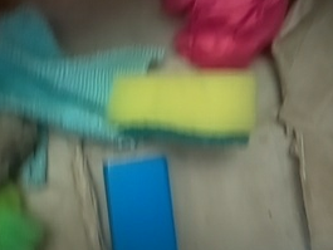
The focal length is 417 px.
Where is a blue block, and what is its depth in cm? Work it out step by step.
Pixel: (144, 224)
Endpoints: (111, 229), (173, 223)
Size in pixels = √((173 − 111)² + (229 − 223)²) = 62 px
Physical size ≈ 2.9 cm
Depth = focal length × physical size / size in pixels = 417 × 2.9 / 62 = 19.5 cm
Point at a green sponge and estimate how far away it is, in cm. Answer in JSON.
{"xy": [184, 104], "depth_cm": 16.1}
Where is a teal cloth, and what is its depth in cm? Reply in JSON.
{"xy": [26, 82], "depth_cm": 17.4}
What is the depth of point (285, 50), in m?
0.196
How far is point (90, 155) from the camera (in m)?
0.202
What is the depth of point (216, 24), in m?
0.170
